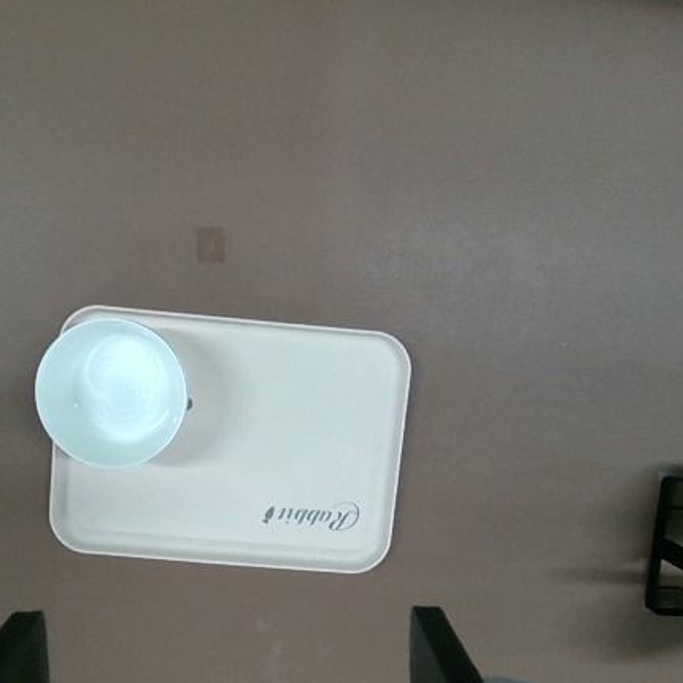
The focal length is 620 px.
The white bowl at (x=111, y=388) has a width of 4.7 in.
